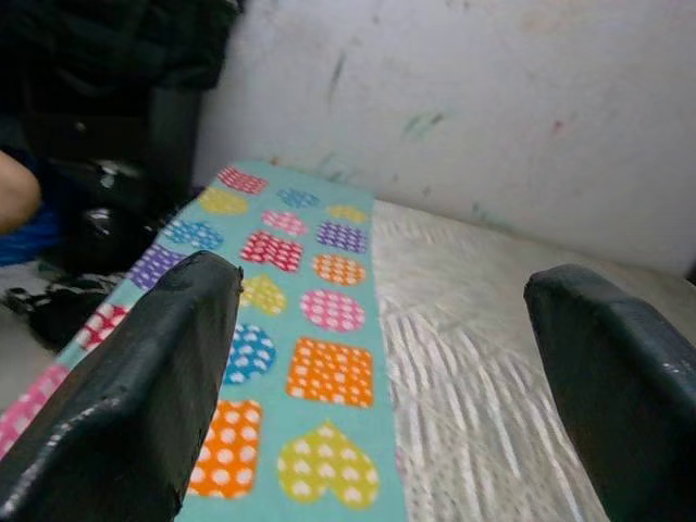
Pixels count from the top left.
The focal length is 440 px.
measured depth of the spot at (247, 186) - 117.5 centimetres
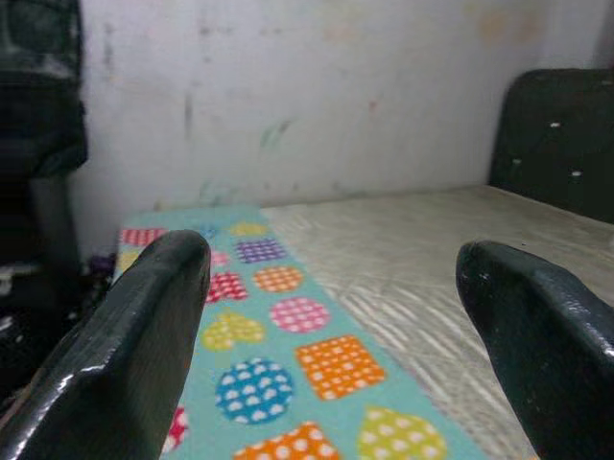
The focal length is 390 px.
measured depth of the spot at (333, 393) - 60.8 centimetres
